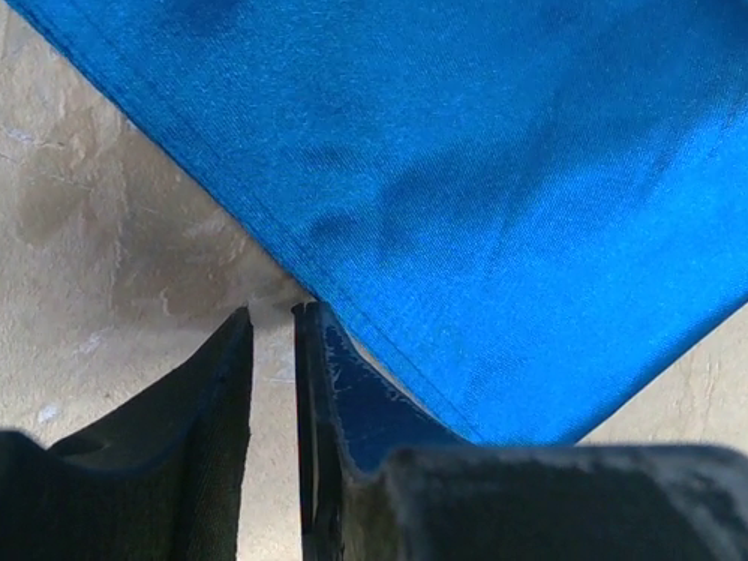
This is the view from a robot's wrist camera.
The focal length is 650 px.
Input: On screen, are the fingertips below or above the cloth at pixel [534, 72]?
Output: below
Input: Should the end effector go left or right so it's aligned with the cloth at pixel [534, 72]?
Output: right
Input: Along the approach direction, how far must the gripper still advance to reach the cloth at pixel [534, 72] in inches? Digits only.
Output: 1.3
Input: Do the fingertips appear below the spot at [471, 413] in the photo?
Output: no
